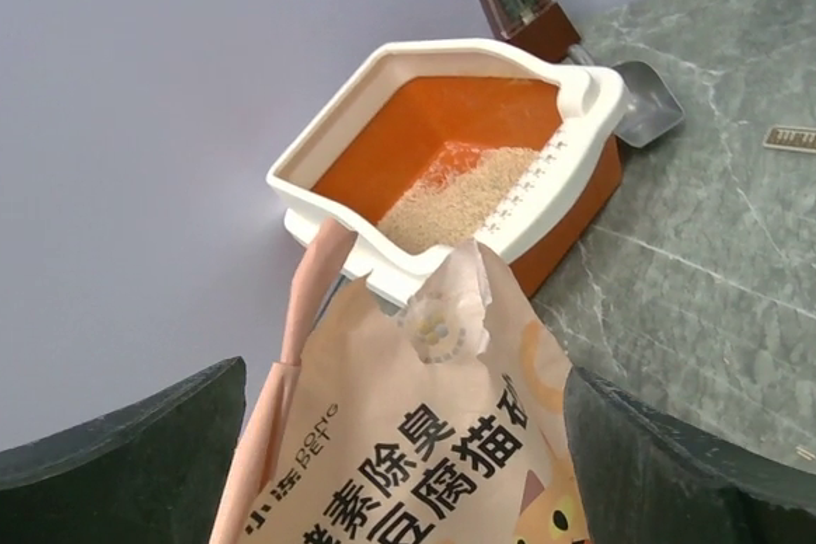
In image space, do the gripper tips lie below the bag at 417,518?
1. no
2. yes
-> 1.
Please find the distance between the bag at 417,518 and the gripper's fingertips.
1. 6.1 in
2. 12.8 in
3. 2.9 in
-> 1.
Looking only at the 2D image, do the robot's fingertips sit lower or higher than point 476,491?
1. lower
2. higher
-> 2.
